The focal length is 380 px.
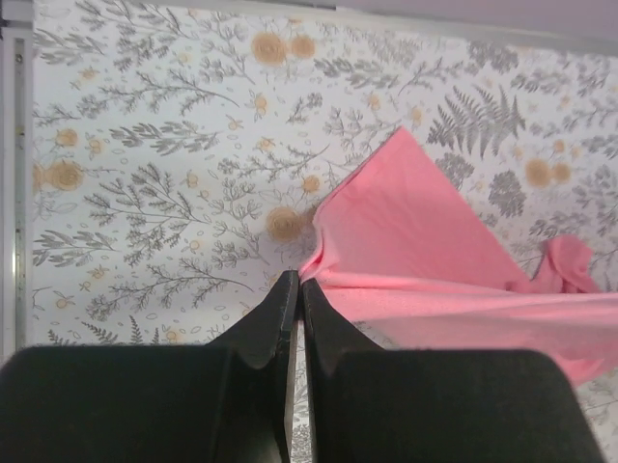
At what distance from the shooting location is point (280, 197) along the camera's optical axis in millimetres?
420

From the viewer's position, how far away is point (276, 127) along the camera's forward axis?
425 millimetres

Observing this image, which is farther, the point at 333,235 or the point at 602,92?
the point at 602,92

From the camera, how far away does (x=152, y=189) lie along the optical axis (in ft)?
1.272

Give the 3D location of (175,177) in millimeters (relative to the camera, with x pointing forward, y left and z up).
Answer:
(394, 132, 61)

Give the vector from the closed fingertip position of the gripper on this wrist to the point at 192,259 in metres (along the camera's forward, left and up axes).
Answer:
(0.242, 0.111, -0.008)

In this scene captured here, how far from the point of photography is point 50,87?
373 millimetres

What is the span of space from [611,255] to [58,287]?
69.3cm

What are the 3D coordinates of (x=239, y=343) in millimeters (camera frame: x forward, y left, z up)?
(79, 13, -23)

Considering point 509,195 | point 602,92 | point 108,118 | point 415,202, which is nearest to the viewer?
point 108,118

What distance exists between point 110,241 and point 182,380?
15.23 inches

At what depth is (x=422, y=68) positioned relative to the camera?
18.84 inches

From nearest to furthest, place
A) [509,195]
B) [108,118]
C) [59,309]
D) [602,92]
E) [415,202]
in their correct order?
[59,309]
[108,118]
[415,202]
[509,195]
[602,92]

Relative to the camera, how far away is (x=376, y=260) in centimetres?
43.9

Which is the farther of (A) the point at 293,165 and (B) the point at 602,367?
(B) the point at 602,367

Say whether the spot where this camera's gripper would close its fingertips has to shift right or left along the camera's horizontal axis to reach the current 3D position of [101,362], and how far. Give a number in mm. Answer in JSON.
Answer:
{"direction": "left", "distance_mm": 16}

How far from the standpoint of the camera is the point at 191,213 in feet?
1.297

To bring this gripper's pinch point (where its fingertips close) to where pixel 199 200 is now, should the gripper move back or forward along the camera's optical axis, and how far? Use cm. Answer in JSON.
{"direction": "forward", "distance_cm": 24.9}

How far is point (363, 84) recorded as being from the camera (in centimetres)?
45.6

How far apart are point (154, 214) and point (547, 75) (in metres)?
0.556

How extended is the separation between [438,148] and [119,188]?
37.4 centimetres

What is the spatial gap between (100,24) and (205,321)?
1.074ft

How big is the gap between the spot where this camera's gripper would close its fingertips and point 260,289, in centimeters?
26.3

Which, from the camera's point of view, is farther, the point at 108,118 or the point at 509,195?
the point at 509,195

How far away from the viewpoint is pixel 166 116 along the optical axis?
39.7 centimetres

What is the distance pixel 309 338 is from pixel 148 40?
425 mm

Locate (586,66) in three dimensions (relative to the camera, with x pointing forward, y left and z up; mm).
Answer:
(546, -416, 247)
